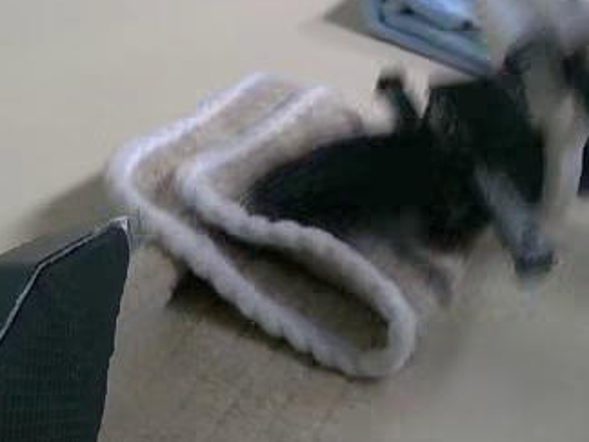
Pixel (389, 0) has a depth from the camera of 48.5 centimeters.
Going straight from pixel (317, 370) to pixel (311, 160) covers 8.0 centimeters.
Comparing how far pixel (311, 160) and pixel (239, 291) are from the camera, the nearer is pixel (239, 291).
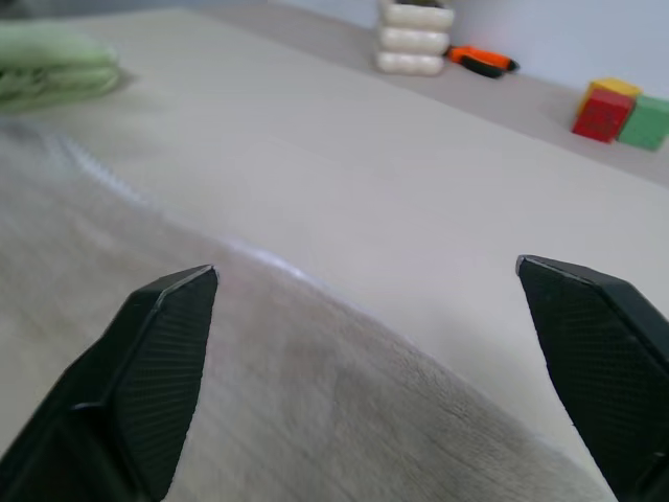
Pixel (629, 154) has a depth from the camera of 39.2 centimeters.
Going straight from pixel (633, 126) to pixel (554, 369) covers 43.3 centimeters.
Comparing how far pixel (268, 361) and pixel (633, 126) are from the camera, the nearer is pixel (268, 361).
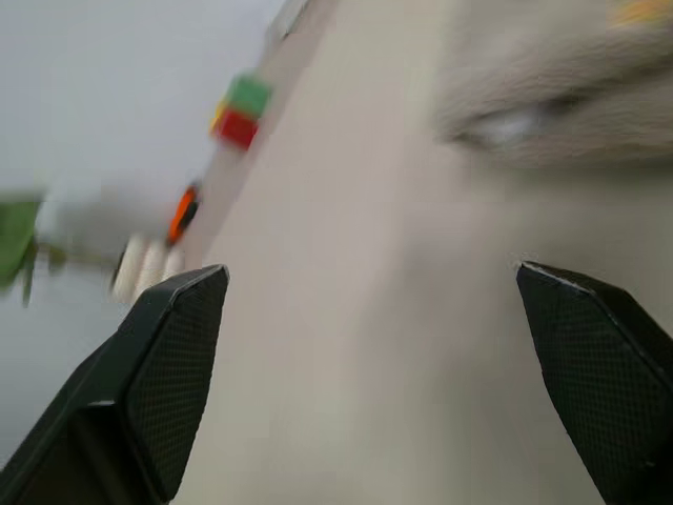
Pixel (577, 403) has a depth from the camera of 7.6 centimeters.
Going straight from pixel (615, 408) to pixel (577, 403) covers 1.1 centimeters.
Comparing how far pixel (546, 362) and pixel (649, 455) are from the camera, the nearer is pixel (649, 455).
